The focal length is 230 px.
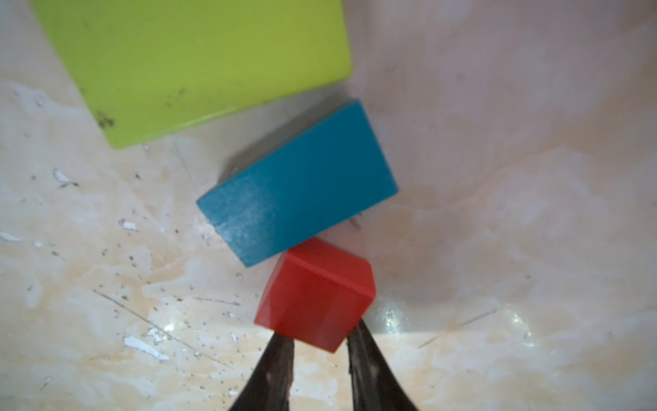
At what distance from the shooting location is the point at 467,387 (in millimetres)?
109

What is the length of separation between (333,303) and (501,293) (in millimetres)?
66

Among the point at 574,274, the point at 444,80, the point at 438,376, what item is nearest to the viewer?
the point at 444,80

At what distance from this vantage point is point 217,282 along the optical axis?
91mm

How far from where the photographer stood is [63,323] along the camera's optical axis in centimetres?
10.4

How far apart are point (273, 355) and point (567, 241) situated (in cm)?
10.3

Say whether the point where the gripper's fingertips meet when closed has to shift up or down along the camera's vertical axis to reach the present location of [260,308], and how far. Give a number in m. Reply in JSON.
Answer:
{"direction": "up", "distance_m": 0.017}

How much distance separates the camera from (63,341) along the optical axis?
11.0cm

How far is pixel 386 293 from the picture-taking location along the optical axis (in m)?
0.089

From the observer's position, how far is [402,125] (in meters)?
0.065

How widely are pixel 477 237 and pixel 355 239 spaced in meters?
0.041

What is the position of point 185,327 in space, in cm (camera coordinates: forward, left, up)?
(10.1, 6.0, -5.3)

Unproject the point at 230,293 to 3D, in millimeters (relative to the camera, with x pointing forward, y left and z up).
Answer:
(93, 36, -35)

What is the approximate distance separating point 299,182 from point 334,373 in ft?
0.313

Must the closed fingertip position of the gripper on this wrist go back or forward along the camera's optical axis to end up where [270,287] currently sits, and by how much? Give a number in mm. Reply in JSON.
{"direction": "back", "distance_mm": 23}

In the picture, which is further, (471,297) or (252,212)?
(471,297)

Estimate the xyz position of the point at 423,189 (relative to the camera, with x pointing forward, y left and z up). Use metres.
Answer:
(0.073, -0.032, 0.003)

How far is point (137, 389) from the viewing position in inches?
4.79

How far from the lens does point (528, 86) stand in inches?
2.39

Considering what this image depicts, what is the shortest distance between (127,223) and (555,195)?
143mm

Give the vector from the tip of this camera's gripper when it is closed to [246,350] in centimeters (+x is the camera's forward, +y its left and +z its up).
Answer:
(1.0, 3.5, -1.4)

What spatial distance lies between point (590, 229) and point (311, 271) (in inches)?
3.63

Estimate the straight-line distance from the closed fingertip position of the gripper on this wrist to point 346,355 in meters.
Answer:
0.020

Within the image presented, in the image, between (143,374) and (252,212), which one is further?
(143,374)

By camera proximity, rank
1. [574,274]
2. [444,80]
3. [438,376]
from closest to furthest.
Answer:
1. [444,80]
2. [574,274]
3. [438,376]

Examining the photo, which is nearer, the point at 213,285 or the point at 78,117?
the point at 78,117

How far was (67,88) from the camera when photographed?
0.066 meters
